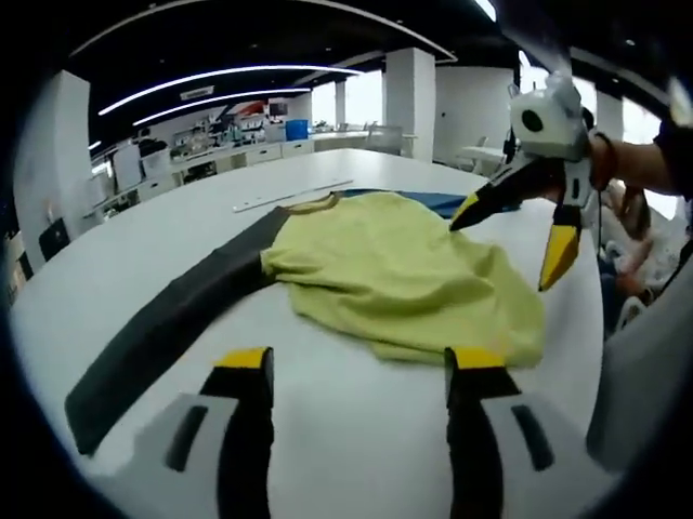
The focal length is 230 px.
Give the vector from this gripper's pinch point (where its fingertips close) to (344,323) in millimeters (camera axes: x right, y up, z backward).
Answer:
(-7, -5, -51)

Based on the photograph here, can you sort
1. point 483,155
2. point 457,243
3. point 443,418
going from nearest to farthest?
point 443,418, point 457,243, point 483,155

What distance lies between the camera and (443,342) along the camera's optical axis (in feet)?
0.498

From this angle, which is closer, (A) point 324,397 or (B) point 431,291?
(A) point 324,397

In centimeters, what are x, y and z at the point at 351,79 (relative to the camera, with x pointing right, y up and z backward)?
(-13.9, 480.6, -493.9)

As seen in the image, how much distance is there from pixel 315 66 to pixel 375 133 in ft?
11.259

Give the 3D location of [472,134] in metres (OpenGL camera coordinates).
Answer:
(2.463, 2.537, -3.911)

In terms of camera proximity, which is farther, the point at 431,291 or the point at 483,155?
the point at 483,155

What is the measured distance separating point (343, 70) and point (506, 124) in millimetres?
4116

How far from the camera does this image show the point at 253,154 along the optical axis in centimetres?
200.7

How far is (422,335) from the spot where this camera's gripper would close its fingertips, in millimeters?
64

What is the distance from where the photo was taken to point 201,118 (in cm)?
438.0

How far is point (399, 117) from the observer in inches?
153.73

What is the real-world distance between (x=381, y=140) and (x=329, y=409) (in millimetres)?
3043

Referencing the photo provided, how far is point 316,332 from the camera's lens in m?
0.173

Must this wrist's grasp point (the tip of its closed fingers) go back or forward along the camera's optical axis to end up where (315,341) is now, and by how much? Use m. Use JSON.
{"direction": "forward", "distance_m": 0.041}

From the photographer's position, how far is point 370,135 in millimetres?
2749

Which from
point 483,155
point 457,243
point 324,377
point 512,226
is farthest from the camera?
point 483,155

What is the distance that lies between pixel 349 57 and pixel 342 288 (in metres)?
6.081

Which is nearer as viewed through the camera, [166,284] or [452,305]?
[452,305]

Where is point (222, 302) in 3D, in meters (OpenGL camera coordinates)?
(-0.129, -0.046, -0.190)

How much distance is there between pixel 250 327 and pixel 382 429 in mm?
133

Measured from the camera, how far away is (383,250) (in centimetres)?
26.7

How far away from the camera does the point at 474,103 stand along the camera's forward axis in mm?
3543

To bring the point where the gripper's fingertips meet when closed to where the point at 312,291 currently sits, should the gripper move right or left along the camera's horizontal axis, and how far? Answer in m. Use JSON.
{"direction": "left", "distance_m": 0.037}

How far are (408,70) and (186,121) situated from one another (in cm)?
569.5

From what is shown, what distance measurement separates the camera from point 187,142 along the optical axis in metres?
3.822
